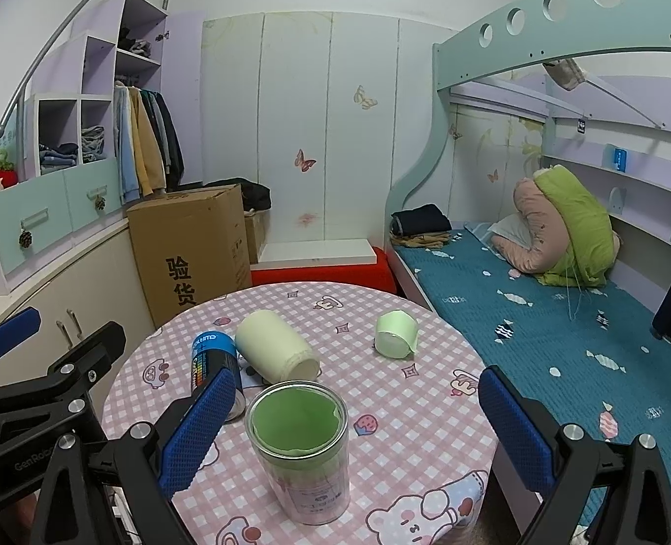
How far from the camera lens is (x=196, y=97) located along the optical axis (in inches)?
54.94

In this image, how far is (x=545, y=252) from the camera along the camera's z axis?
1183 millimetres

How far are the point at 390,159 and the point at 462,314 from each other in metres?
1.075

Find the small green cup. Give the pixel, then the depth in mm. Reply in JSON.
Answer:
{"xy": [394, 334], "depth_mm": 402}

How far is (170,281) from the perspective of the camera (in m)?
1.147

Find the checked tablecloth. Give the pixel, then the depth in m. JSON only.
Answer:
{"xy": [404, 406], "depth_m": 0.339}

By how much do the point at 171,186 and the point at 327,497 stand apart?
167.9 centimetres

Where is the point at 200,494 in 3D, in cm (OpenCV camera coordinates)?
(-14.1, 22.0, 22.4)

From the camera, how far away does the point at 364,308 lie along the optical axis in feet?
1.814

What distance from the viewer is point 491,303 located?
108.1 centimetres

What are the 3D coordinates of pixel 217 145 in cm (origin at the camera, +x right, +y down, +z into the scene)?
(-69.9, -74.4, 158.6)

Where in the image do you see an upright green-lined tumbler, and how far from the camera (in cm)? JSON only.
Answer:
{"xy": [300, 450], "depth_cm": 15.8}

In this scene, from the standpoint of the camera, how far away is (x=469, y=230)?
1.863 metres

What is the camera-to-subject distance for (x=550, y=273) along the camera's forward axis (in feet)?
3.918

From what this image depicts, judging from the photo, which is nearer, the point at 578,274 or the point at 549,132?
the point at 578,274

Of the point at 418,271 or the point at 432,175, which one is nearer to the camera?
the point at 418,271

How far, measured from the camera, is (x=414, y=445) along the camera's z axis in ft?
0.933

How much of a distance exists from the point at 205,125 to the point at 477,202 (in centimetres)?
177.5

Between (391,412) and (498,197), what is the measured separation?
1.933 metres

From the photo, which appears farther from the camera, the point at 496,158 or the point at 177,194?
the point at 496,158
